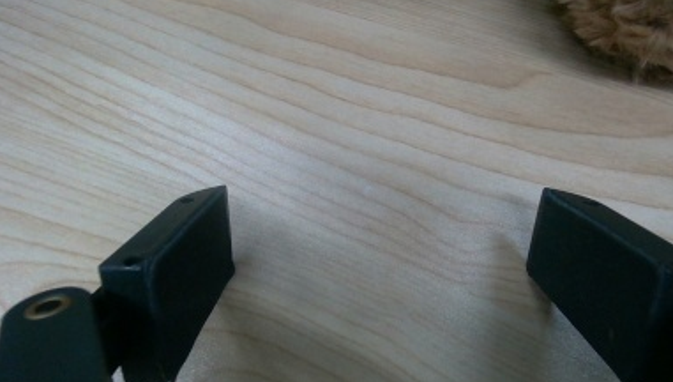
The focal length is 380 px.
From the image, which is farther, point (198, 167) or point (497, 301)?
point (198, 167)

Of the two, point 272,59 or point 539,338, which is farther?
point 272,59

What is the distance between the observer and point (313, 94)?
0.430 feet

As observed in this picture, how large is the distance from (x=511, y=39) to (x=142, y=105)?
0.441 feet

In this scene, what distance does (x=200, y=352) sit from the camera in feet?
0.31

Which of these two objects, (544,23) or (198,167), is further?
(544,23)

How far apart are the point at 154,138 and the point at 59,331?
8.1 centimetres

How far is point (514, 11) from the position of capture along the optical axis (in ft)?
0.49

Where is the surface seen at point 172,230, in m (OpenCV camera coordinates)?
(-0.030, 0.007, 0.071)

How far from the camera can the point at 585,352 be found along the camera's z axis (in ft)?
0.30

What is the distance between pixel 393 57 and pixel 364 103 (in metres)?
0.02

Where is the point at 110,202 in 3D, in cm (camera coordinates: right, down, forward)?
(-6.7, 0.3, 11.4)

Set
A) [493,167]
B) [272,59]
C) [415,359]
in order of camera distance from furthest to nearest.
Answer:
[272,59] > [493,167] > [415,359]

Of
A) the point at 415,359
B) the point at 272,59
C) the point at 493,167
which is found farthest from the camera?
the point at 272,59

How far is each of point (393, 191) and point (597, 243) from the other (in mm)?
54

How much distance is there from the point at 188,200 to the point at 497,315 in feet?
0.26

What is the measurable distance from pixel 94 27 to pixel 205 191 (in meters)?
0.11

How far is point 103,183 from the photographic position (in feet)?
0.38

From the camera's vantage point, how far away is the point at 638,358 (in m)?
0.06

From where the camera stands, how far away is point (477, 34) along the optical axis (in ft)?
0.47

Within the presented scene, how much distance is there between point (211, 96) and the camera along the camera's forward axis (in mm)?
132

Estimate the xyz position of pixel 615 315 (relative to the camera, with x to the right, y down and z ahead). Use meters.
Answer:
(0.049, 0.022, 0.066)

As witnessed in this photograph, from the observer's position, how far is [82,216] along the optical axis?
11.2 cm
